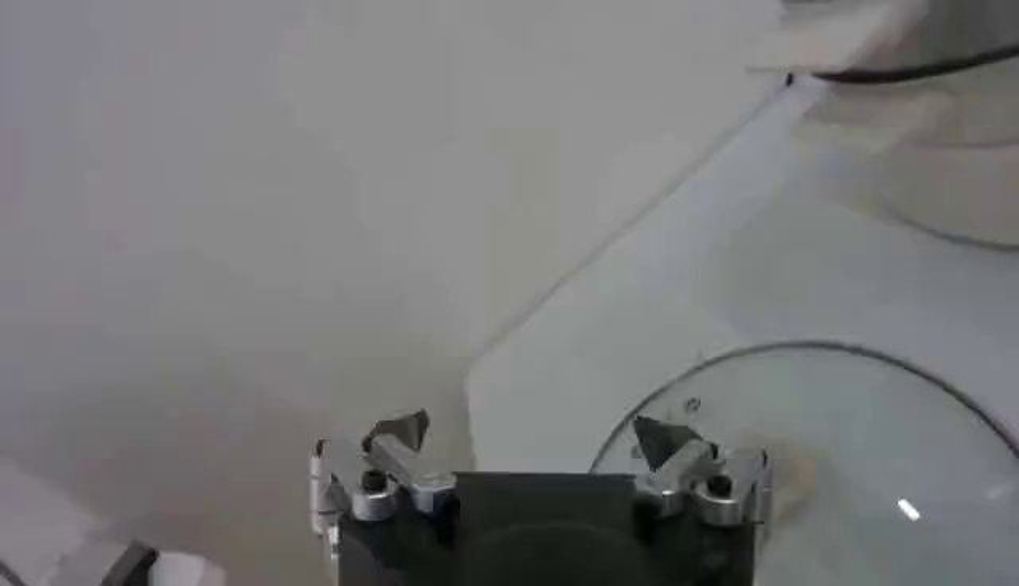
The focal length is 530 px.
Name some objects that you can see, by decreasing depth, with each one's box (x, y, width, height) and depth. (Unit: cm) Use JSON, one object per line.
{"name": "glass pot lid", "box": [592, 342, 427, 244], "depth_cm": 29.0}
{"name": "white kitchen appliance", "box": [752, 0, 267, 247], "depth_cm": 26.8}

